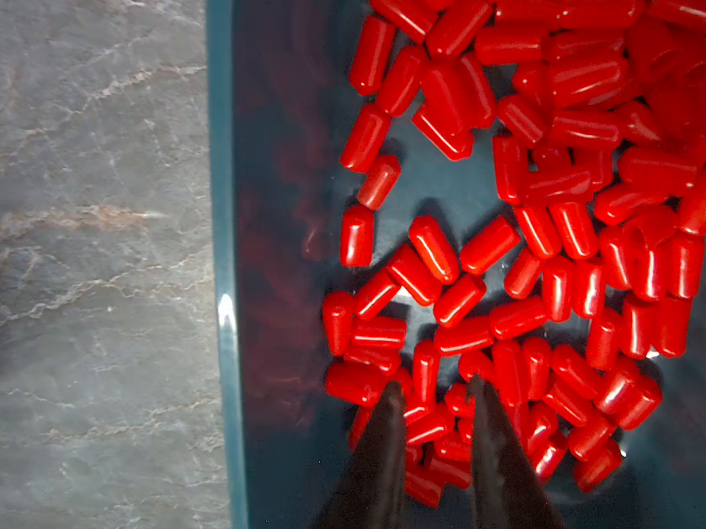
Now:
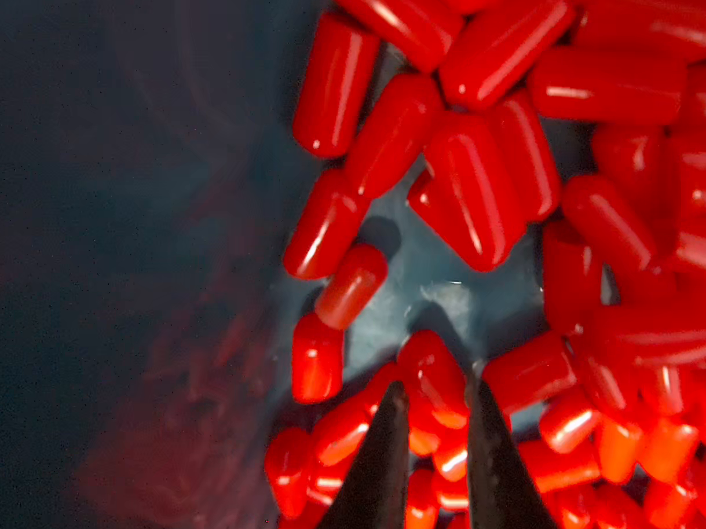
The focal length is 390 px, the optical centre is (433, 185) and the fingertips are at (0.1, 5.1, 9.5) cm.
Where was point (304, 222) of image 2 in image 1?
[353, 134]
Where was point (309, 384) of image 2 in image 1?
[352, 251]
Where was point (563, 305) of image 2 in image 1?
[506, 182]
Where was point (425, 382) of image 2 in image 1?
[424, 247]
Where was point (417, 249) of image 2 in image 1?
[417, 158]
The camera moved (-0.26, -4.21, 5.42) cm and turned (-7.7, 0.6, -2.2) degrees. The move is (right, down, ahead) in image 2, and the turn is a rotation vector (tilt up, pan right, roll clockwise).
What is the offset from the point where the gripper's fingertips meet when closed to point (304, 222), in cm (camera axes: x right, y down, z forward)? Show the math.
Match in image 1: (353, 134)
Lens distortion: small
With the camera's turn undone = (353, 134) rotated by (7.7, -0.6, 2.2) degrees = (350, 76)
Parallax in y = 76 − 222 = -146 px
Pixels from centre = 76 − 185 = -109 px
Depth = (focal length × move down − pixels from centre × move ahead) ÷ parallax = (390 × (-4.21) − (-109) × 5.42) ÷ (-146) = (-1641.9 − (-590.78)) ÷ (-146) = -1051.12 ÷ (-146) = 7.2 cm
Right of the camera = (x − centre x) × depth ÷ focal length = (304 − 433) × 7.2 ÷ 390 = -2.4 cm
Down from the camera = (y − centre y) × depth ÷ focal length = (222 − 185) × 7.2 ÷ 390 = 0.7 cm
Offset = (right, down, depth) − fingertips = (-2.4, 0.7, 7.2) − (0.1, 5.1, 9.5) = (-2.5, -4.4, -2.3) cm
If I closed now, would that point be between the fingertips? no
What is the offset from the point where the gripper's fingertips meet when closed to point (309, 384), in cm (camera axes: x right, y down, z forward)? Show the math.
Match in image 1: (352, 251)
Lens distortion: small
With the camera's turn undone = (352, 251) rotated by (7.7, -0.6, 2.2) degrees = (347, 195)
Parallax in y = 195 − 384 = -189 px
Pixels from centre = 195 − 185 = 10 px
Depth = (focal length × move down − pixels from centre × move ahead) ÷ parallax = (390 × (-4.21) − 10 × 5.42) ÷ (-189) = (-1641.9 − 54.2) ÷ (-189) = -1696.1 ÷ (-189) = 9.0 cm
Right of the camera ≈ -2.8 cm
Down from the camera ≈ 4.3 cm
Offset = (right, down, depth) − fingertips = (-2.8, 4.3, 9.0) − (0.1, 5.1, 9.5) = (-2.9, -0.8, -0.5) cm
If I closed now, would that point be between the fingertips? maybe
